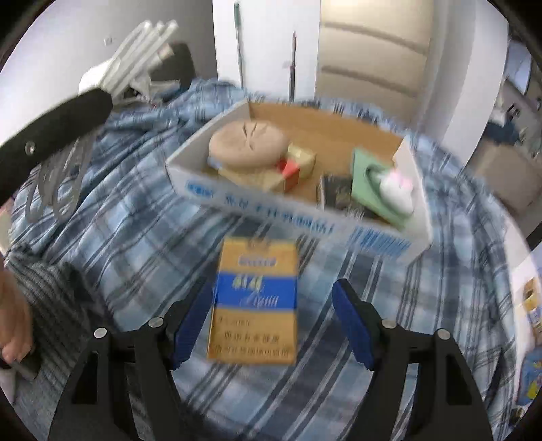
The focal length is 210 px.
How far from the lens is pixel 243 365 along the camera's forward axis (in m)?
0.115

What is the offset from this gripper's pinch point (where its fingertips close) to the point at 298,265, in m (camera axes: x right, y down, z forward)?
(0.022, -0.006, 0.033)

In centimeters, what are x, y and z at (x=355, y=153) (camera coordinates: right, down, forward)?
(9.9, -8.5, 21.6)

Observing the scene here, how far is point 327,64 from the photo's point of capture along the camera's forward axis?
0.748 m

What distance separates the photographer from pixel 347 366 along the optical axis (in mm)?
113

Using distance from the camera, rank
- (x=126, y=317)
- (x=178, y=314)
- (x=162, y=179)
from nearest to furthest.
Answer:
(x=178, y=314)
(x=126, y=317)
(x=162, y=179)

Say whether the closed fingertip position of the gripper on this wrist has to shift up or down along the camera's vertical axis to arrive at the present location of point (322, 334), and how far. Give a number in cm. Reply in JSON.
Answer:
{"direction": "down", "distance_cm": 3.9}

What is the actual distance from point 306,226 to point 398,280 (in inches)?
3.77

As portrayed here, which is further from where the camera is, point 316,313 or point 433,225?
point 433,225

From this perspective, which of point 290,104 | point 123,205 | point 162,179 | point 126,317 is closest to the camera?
point 126,317

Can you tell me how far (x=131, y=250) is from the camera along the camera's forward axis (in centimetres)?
16.4

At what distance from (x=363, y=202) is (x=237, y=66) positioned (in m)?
1.734

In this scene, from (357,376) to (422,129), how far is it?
1641 millimetres

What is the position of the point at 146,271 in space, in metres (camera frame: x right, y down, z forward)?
(-0.106, 0.039, 0.152)

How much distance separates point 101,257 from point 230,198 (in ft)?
0.471

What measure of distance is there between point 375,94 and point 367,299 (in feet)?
3.382

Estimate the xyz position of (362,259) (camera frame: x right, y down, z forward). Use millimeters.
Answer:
(79, 28, 164)

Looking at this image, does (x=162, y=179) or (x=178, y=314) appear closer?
(x=178, y=314)

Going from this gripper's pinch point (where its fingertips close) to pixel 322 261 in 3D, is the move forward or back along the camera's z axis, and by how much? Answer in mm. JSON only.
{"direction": "forward", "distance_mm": 35}

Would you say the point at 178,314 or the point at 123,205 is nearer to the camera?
the point at 178,314

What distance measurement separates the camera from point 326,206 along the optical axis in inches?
6.64

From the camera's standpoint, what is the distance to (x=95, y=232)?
0.534ft

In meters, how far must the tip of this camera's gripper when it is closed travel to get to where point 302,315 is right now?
0.035

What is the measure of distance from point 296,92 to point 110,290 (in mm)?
1655

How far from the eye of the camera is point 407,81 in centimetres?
63.2

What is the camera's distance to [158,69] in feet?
1.888

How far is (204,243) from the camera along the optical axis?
0.564 ft
